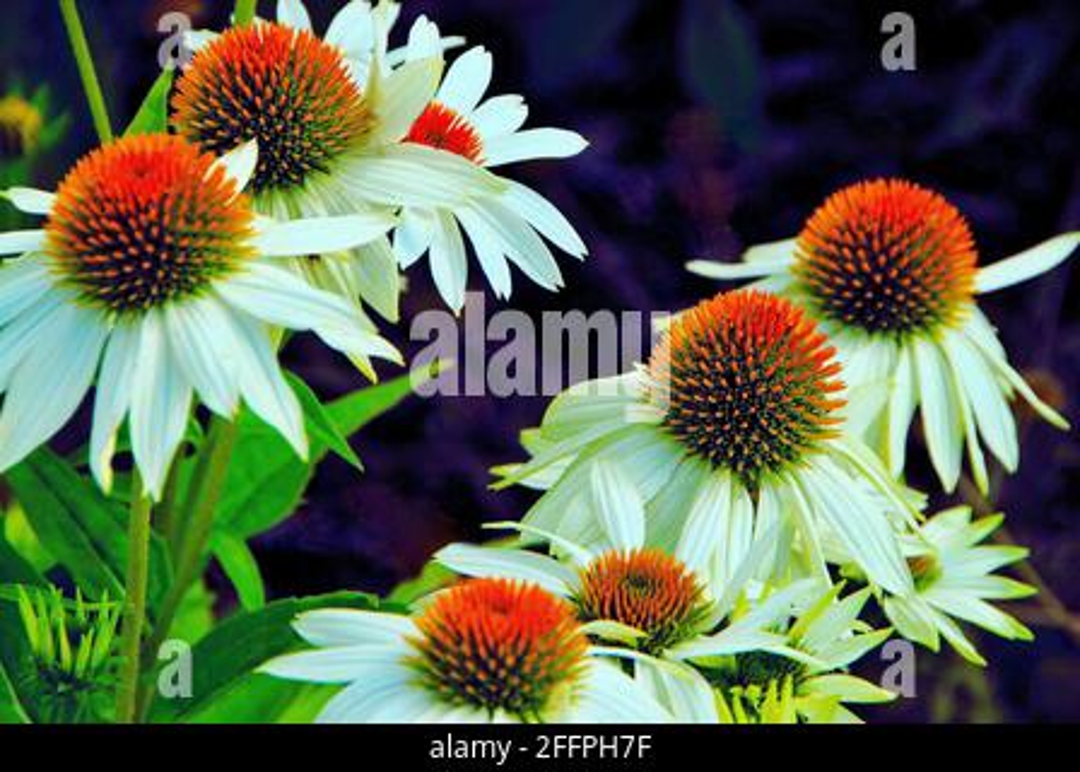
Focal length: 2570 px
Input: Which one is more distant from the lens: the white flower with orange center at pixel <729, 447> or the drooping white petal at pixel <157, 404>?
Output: the white flower with orange center
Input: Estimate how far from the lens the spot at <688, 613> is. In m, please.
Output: about 0.464 m
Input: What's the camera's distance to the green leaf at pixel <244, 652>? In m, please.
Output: about 0.509 m
